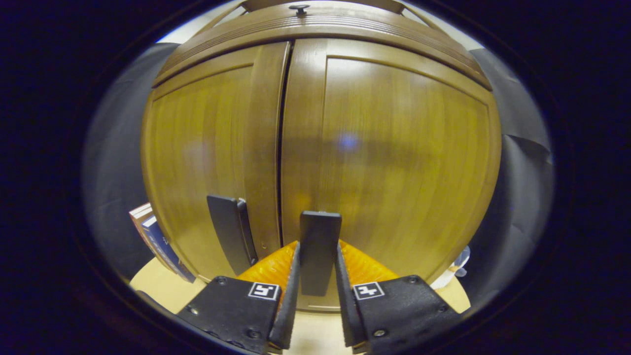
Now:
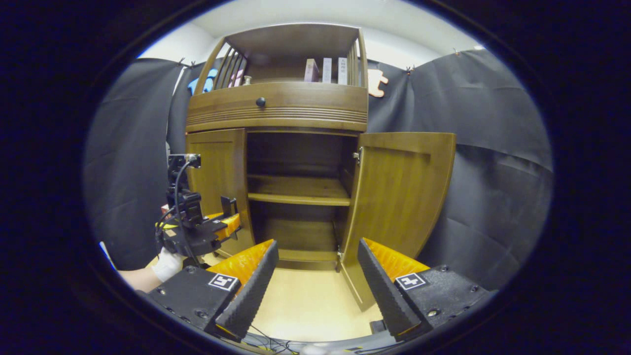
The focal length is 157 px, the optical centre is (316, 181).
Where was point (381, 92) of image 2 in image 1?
hidden
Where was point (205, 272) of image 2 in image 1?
on the gripper
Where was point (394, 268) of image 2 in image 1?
on the gripper
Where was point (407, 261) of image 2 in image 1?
on the gripper
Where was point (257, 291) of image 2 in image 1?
on the gripper
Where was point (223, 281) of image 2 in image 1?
on the gripper
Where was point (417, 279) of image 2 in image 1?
on the gripper
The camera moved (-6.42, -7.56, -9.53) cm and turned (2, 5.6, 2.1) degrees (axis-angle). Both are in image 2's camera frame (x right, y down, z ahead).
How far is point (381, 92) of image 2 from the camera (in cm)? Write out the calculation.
Same point in image 1: hidden, so can't triangulate
Depth ≈ 83.2 cm
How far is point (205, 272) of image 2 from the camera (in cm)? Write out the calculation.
Same point in image 1: it moves with the camera, so can't triangulate
Depth ≈ 6.5 cm
